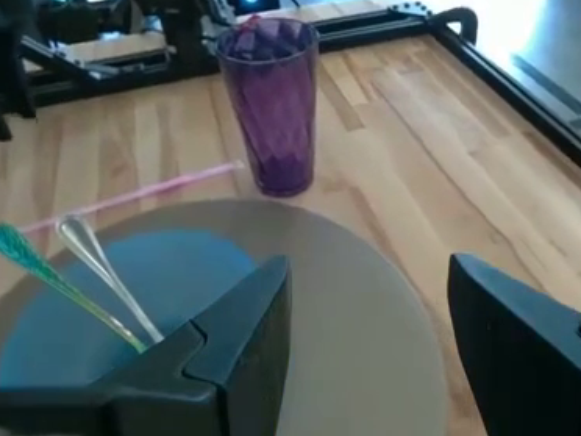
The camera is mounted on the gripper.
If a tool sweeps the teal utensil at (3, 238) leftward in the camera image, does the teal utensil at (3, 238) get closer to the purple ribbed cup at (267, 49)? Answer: no
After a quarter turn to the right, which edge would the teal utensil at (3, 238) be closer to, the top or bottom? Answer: top
